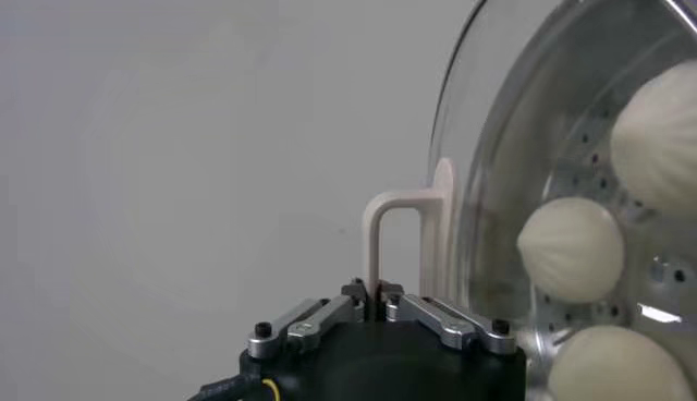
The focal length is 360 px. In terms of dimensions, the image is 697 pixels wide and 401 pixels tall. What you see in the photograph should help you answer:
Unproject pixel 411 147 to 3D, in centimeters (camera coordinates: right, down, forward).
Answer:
(8.5, -8.0, 51.1)

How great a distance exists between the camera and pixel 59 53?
0.48 m

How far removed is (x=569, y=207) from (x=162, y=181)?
0.50 metres

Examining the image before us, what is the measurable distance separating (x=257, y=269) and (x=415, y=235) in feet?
0.78

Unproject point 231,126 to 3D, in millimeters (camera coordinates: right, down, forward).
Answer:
(-169, -108, 500)

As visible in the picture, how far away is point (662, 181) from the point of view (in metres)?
0.17

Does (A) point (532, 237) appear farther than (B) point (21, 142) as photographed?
No

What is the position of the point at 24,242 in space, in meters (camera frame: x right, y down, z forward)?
(-0.476, 0.056, 0.514)

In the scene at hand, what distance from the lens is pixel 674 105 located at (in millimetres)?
165

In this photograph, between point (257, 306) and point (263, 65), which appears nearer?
point (263, 65)

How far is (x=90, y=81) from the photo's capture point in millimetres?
489

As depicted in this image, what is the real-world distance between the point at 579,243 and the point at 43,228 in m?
0.67

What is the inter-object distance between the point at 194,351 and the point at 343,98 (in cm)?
43.7

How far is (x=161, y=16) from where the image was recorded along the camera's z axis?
0.48 metres

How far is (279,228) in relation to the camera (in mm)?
521

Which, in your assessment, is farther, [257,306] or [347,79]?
[257,306]

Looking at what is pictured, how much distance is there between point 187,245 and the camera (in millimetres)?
522

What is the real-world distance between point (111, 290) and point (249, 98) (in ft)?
1.15

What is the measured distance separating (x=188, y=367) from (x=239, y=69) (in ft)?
1.47

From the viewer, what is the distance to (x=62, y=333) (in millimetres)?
534

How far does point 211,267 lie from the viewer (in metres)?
0.53
